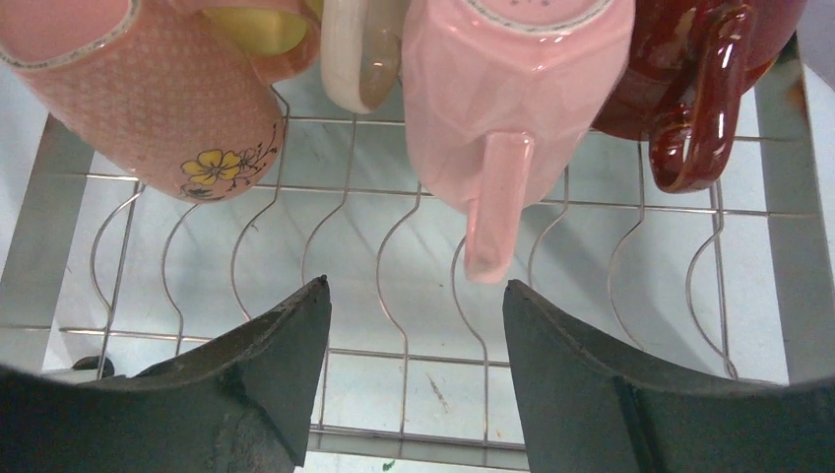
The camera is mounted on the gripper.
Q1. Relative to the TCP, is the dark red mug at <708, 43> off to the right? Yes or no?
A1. yes

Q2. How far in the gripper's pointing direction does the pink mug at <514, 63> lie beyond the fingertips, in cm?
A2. roughly 3.1 centimetres

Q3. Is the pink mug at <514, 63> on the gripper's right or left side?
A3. right

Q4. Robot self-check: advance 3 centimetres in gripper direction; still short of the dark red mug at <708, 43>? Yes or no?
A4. yes

